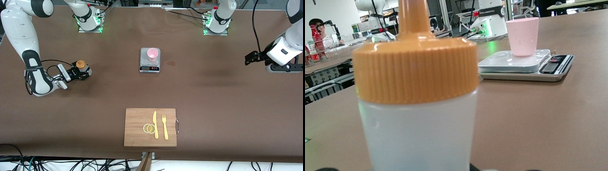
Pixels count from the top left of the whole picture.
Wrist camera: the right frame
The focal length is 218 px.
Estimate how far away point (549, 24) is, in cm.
119.3
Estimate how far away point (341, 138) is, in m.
0.379
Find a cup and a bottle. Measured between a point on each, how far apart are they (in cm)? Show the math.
Cup: pixel (522, 35), depth ≈ 49.5 cm
Bottle: pixel (417, 111), depth ≈ 8.6 cm
Difference across the image ≈ 20.6 cm
Depth difference = 49.5 − 8.6 = 40.9 cm
Distance = √(difference across the image² + depth difference²) = √(20.6² + 40.9²) = 45.8 cm
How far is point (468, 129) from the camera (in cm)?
10.3
